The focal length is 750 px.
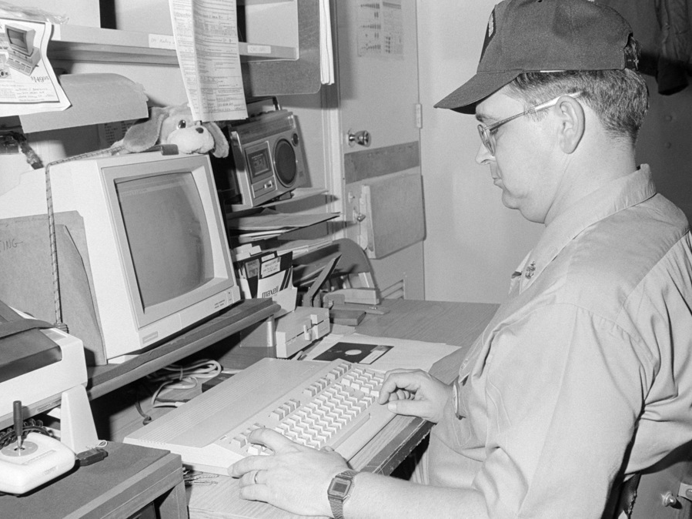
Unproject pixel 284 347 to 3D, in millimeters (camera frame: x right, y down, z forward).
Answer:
(-138, 198, 1695)

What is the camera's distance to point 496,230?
129 inches

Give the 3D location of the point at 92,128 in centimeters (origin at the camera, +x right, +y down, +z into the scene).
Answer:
(-56, -29, 168)

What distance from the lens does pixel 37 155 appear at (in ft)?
5.05

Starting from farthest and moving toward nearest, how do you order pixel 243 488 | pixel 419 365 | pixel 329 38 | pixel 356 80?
pixel 356 80
pixel 329 38
pixel 419 365
pixel 243 488

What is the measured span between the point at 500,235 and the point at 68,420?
244 cm

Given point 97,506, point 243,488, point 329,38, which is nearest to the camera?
point 97,506

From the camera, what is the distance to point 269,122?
198cm

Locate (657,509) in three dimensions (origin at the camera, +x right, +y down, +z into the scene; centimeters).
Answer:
(46, 37, 110)

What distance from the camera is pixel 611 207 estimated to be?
1036 mm

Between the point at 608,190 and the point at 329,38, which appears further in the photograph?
the point at 329,38

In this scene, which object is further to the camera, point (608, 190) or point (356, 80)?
point (356, 80)

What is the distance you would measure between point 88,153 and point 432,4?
2.18 metres

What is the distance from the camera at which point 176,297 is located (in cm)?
143

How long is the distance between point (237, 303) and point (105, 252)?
45 centimetres

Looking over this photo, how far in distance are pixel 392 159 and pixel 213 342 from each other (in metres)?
1.71

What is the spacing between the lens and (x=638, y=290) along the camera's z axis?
912 mm

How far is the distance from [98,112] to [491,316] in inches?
45.0

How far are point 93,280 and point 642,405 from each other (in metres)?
0.88

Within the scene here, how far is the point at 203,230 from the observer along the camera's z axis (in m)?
1.53

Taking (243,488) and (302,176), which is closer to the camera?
(243,488)

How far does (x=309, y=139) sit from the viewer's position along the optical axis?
2.51 meters

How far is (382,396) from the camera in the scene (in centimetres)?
137
